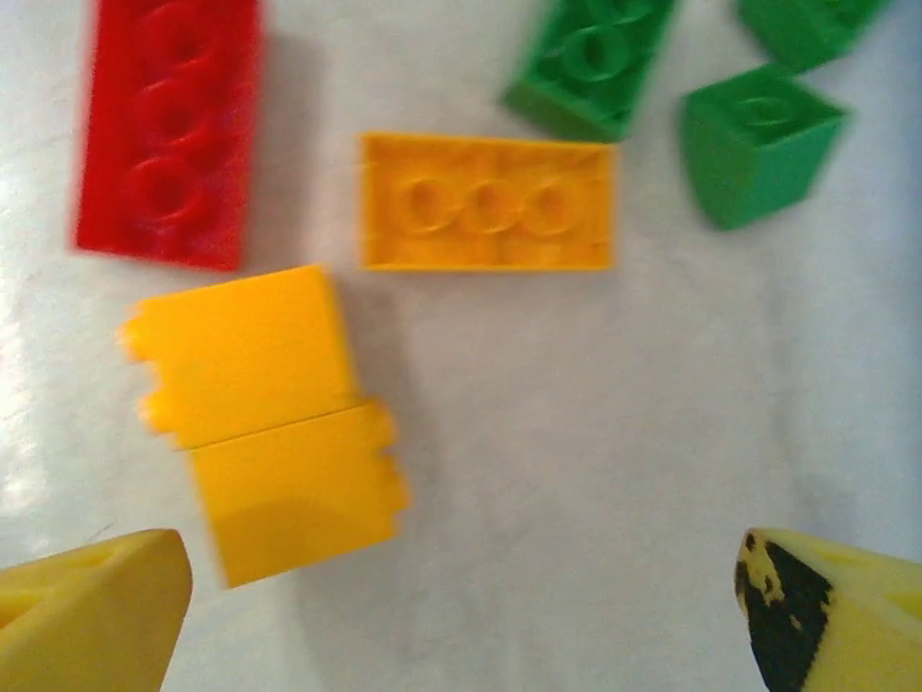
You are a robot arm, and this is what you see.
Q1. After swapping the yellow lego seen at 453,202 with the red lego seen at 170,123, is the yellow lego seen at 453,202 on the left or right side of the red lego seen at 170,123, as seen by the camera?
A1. left

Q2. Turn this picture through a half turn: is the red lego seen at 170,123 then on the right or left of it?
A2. right

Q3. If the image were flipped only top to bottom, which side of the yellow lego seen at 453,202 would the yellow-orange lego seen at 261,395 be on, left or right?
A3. left

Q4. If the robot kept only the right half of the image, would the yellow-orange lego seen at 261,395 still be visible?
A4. no

